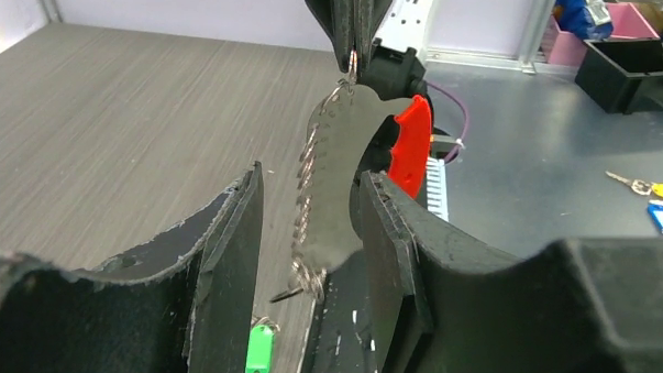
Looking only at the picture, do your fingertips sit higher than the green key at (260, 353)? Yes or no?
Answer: yes
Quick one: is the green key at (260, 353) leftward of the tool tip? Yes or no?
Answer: yes
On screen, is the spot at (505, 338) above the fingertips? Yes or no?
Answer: no
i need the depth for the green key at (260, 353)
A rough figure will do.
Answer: about 38 centimetres
